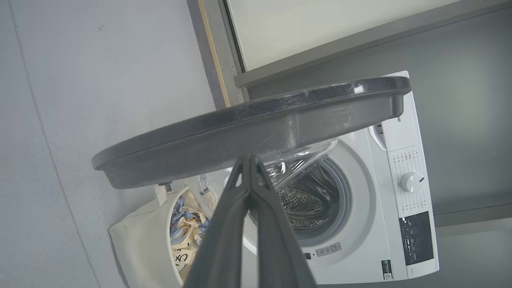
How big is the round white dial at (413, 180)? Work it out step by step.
Real size ≈ 5.2 cm
Edges: (409, 192), (416, 173)
Size in the image = √((416 - 409)² + (192 - 173)²) = 20 px
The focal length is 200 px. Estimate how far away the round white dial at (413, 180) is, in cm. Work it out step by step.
Distance = focal length · real size / size in the image = 200 · 5.2 / 20 = 52.0 cm
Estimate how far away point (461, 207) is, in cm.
118.0
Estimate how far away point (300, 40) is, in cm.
133.8
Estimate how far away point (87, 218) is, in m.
0.497
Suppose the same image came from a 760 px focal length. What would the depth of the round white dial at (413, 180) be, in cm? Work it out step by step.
Distance = focal length · real size / size in the image = 760 · 5.2 / 20 = 197.6 cm
